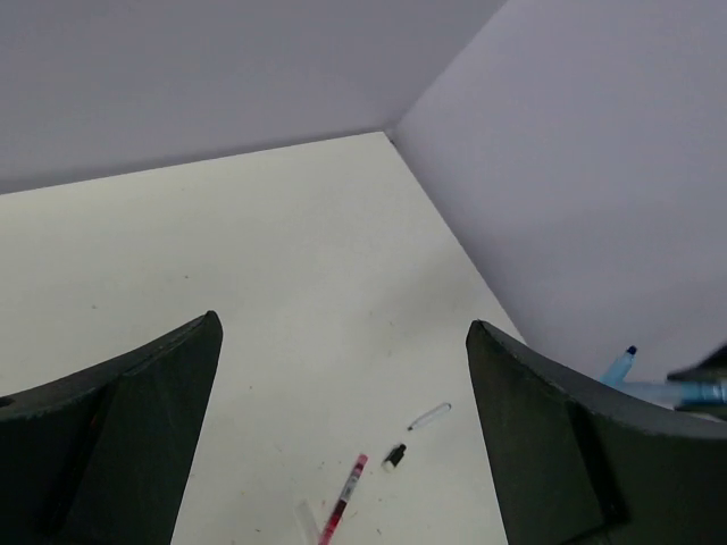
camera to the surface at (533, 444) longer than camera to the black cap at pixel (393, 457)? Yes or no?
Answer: no
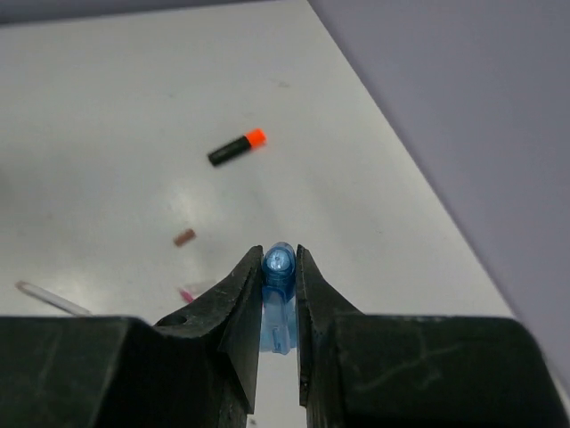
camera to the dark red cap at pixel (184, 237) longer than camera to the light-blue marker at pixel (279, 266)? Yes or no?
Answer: yes
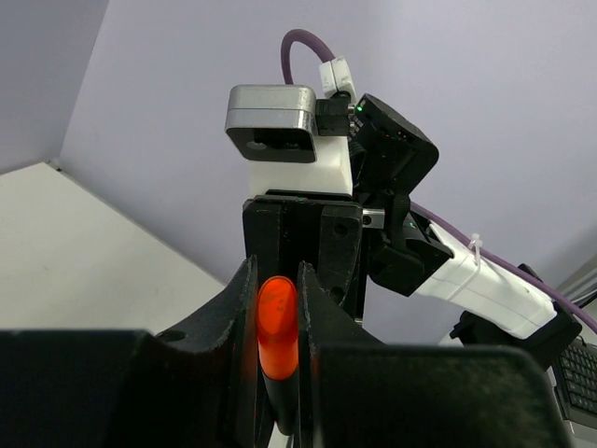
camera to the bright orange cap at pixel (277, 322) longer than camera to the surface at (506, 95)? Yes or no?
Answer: no
